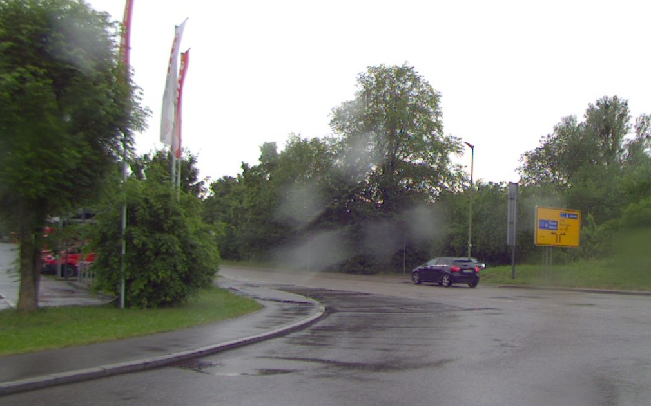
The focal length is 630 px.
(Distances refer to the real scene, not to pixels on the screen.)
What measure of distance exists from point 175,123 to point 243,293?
5.31m

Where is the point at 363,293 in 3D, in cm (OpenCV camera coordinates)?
(292, 662, 4783)

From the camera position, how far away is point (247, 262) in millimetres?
60765

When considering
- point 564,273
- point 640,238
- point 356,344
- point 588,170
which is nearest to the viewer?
point 356,344

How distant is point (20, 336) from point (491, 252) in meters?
59.9

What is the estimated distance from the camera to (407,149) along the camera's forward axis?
45863 millimetres

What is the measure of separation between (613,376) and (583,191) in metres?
45.9

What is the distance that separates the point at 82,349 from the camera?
8314mm

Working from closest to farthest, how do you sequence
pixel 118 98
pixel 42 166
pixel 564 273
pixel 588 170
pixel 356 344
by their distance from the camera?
pixel 356 344 < pixel 42 166 < pixel 118 98 < pixel 564 273 < pixel 588 170

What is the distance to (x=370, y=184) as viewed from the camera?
49.6 m

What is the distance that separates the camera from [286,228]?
55095mm

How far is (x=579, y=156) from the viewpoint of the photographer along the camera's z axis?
6188cm

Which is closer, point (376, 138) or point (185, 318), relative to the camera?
point (185, 318)

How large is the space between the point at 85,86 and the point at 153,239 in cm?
405

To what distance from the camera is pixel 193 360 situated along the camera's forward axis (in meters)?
8.35

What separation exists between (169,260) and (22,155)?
13.9 ft

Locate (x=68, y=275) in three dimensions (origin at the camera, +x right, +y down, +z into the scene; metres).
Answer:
(-11.79, 3.28, 30.59)

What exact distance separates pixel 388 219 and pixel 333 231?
4.72 metres

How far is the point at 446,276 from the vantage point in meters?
29.7

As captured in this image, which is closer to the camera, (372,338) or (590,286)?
(372,338)

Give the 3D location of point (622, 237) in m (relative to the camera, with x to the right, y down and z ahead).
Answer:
(17.41, 1.93, 35.58)

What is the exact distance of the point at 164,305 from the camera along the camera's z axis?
14.9m

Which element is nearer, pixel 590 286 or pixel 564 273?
pixel 590 286
